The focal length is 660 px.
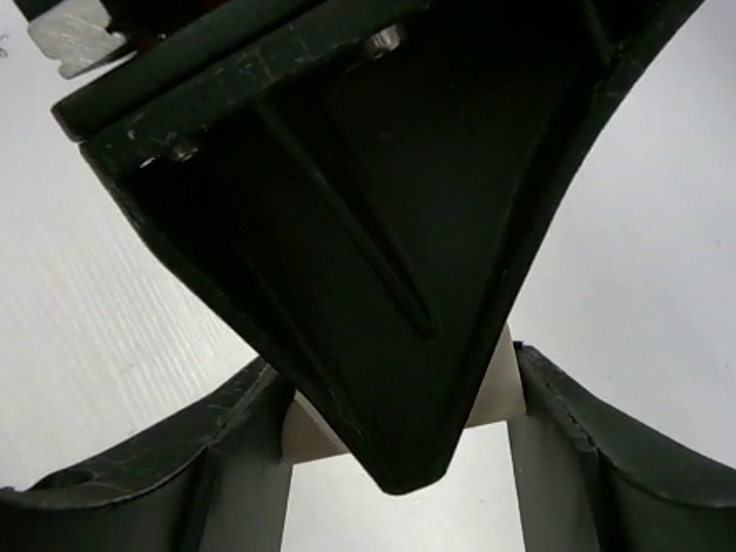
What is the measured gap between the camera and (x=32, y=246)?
36.8 cm

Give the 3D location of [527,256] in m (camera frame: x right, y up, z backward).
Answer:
(0.024, 0.003, -0.097)

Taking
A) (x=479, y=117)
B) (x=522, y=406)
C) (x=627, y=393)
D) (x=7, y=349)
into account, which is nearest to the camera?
(x=479, y=117)

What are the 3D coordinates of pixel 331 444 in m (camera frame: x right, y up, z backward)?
(-0.007, -0.033, -0.129)

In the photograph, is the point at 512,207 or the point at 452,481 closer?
the point at 512,207

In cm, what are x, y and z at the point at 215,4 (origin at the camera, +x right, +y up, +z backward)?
(-1.9, 3.4, -8.2)

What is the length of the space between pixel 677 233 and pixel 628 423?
0.370m

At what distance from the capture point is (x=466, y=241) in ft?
0.324

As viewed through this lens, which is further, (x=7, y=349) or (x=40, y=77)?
(x=40, y=77)

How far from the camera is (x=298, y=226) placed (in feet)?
0.317

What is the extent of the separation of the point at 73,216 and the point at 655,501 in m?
0.374

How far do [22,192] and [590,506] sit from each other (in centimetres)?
37.9

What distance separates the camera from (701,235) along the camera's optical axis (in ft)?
1.389

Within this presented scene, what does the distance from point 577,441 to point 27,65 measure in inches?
16.52

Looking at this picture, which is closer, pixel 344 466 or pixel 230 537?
pixel 230 537

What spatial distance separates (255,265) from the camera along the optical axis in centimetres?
10.0

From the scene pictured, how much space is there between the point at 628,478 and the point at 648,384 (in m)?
0.346

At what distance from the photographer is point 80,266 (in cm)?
36.7

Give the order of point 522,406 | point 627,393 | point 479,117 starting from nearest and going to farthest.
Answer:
point 479,117, point 522,406, point 627,393

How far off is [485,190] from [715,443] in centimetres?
36.0

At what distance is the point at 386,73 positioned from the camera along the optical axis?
87 mm

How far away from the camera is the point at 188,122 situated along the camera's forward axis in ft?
0.254

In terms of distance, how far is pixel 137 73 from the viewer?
2.97 inches
